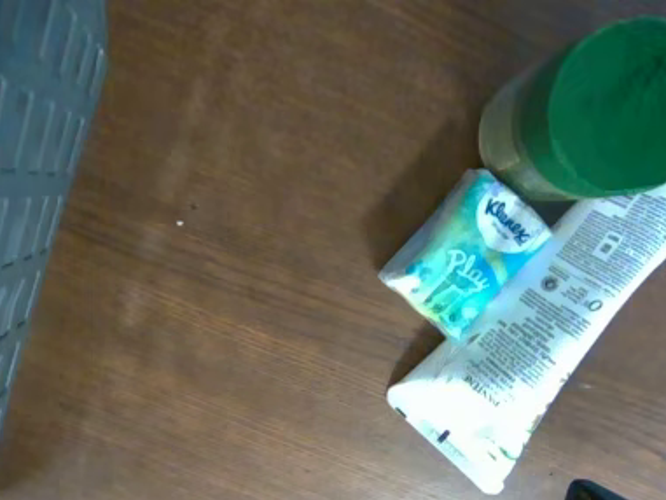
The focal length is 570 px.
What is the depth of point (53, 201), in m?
0.264
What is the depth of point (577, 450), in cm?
33.0
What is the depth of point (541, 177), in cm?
24.5
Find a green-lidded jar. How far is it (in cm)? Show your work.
Pixel: (595, 130)
Opposite edges: (566, 48), (638, 192)
Size in the image = sqrt((638 - 566)^2 + (192 - 48)^2) = 161 px
Real size ≈ 6.2 cm
Depth = focal length * real size / size in the image = 570 * 6.2 / 161 = 22.0 cm
